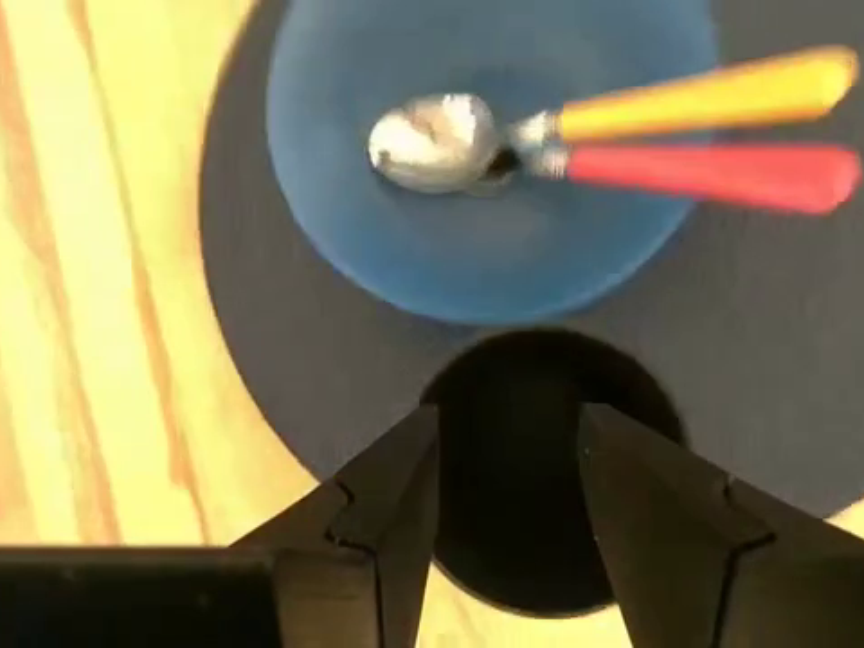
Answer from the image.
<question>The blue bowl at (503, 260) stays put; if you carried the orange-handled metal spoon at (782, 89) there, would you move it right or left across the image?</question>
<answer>left</answer>
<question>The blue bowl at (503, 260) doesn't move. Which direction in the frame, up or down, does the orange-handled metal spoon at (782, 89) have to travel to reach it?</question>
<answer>down</answer>
